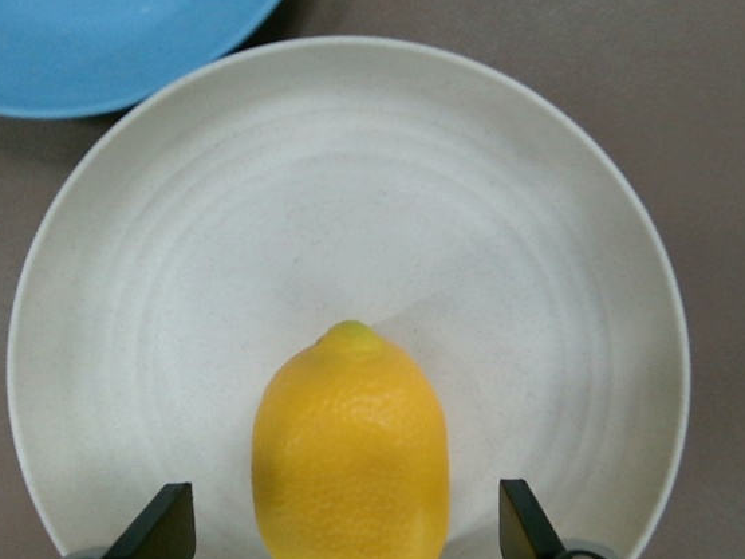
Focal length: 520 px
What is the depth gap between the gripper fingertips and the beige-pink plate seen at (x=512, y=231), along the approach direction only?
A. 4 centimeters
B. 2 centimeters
B

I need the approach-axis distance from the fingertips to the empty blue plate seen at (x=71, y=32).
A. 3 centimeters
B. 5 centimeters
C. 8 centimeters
A

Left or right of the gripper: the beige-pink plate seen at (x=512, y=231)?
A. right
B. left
A

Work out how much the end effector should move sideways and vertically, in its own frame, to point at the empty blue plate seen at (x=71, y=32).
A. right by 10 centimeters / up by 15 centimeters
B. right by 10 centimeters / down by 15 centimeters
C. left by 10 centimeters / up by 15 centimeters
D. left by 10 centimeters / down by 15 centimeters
C

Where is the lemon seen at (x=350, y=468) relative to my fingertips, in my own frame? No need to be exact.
Right by 0 centimeters / up by 2 centimeters / back by 2 centimeters

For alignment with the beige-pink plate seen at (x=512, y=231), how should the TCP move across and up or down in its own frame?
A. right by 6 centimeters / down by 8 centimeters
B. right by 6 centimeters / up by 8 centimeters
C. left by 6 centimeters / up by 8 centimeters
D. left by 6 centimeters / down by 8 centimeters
B

